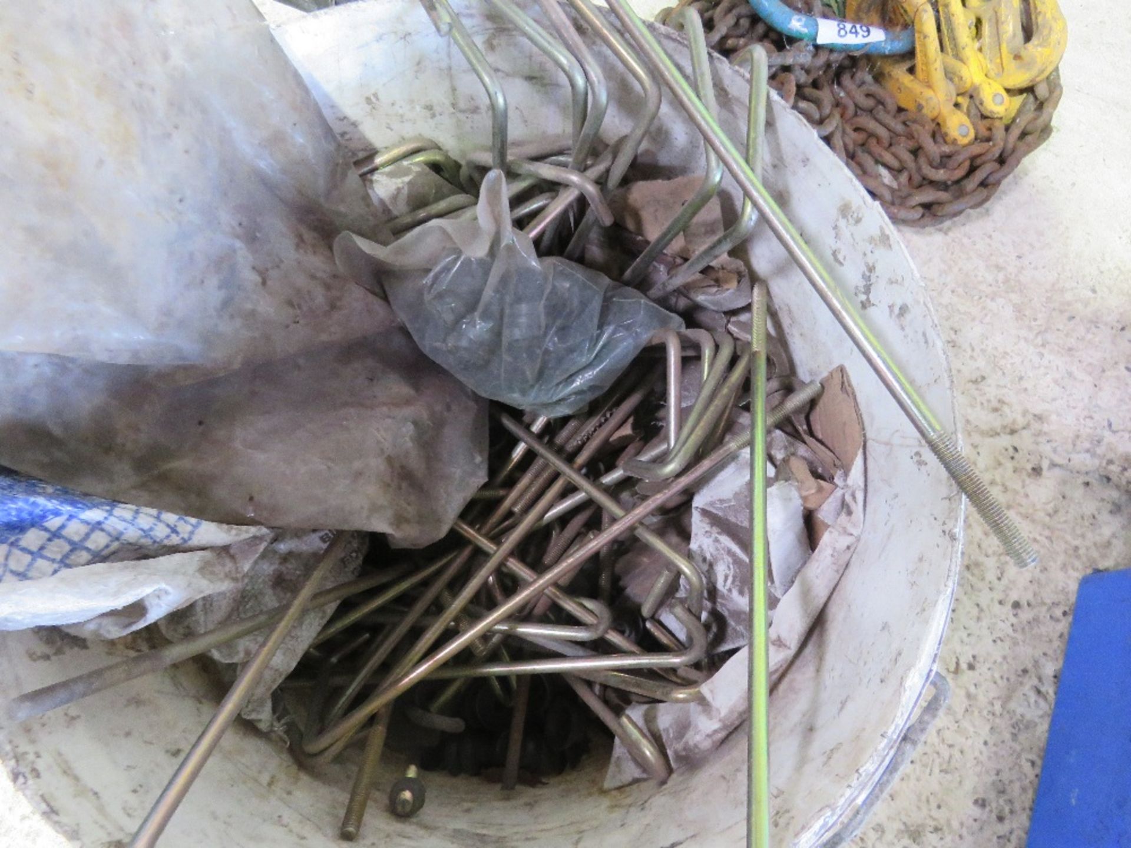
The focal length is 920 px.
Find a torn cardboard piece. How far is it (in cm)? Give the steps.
Position in the image: (791, 606)
Opposite edges: (629, 782), (853, 393)
Span in the image = √((853 - 629)² + (782 - 393)²) = 449 px
True span ≈ 27.2 cm
Distance = focal length · true span / span in the image = 920 · 27.2 / 449 = 55.7 cm
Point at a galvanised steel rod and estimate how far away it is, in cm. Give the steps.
Position in the image: (171, 652)
Opposite edges: (8, 714), (405, 571)
Span in the image = √((405 - 8)² + (714 - 571)²) = 422 px
True span ≈ 22.3 cm
Distance = focal length · true span / span in the image = 920 · 22.3 / 422 = 48.6 cm
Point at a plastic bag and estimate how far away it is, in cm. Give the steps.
Position in the image: (508, 307)
Opposite edges: (339, 239), (630, 361)
Span in the image = √((630 - 339)² + (361 - 239)²) = 316 px
True span ≈ 20.1 cm
Distance = focal length · true span / span in the image = 920 · 20.1 / 316 = 58.5 cm
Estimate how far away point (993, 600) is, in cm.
79.5
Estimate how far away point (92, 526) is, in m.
0.499
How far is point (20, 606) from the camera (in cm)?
43.4
